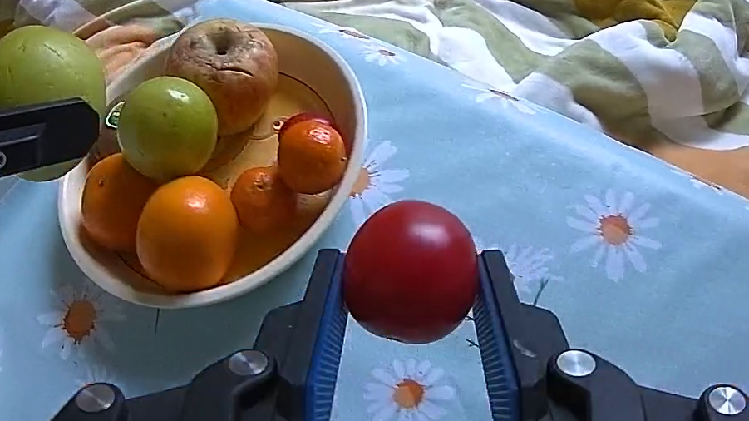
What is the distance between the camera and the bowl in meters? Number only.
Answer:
0.323
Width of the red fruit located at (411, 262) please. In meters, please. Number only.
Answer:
0.030
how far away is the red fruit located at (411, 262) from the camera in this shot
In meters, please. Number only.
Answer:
0.105
